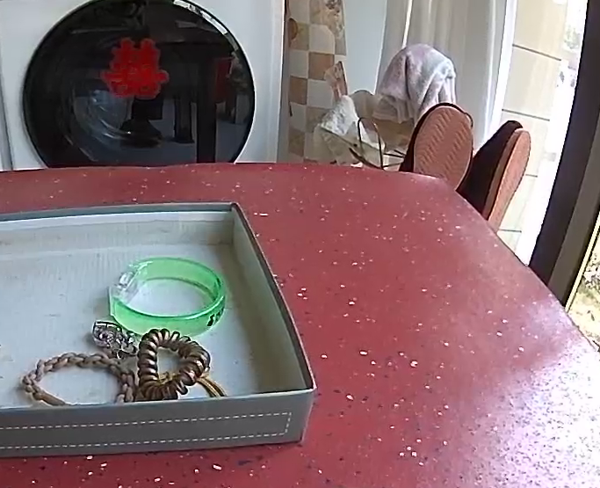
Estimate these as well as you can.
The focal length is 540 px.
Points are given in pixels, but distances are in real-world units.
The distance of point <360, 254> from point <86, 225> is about 21.9 cm.
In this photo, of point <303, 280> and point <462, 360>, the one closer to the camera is point <462, 360>.
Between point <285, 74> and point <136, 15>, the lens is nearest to point <136, 15>.
